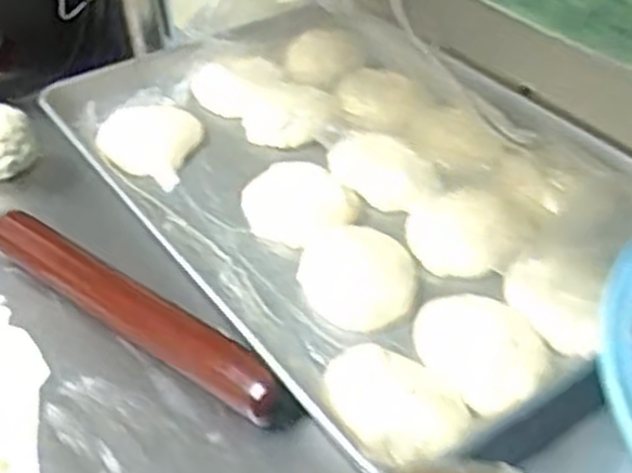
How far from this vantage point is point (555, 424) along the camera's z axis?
0.59 meters

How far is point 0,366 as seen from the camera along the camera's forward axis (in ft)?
2.16

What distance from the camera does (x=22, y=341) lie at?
67.6 centimetres

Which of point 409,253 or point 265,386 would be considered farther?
point 409,253

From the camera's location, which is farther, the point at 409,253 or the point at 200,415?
the point at 409,253

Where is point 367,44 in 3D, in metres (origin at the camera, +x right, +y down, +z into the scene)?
(0.060, -0.223, 0.981)

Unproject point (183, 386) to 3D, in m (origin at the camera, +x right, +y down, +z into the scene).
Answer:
(-0.099, 0.112, 0.629)

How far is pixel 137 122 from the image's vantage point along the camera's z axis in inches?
35.59

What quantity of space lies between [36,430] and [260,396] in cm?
16.4

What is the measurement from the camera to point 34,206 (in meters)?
0.84

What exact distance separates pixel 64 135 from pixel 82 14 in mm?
1088

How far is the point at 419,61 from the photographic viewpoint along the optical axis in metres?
0.91

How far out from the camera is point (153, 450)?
58.8 centimetres

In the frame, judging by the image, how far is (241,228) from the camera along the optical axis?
77.3 cm

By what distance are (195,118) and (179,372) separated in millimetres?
369

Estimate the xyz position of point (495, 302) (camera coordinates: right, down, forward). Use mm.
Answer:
(142, 52, 666)

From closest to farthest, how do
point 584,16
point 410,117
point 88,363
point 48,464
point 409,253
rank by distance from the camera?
point 584,16 → point 48,464 → point 88,363 → point 409,253 → point 410,117

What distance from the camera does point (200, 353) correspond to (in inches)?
24.09

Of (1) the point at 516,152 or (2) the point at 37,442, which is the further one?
(1) the point at 516,152

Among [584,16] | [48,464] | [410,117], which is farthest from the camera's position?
[410,117]

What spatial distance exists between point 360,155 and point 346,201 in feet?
0.17

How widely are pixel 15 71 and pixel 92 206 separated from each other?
1379 mm

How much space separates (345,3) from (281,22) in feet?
0.28
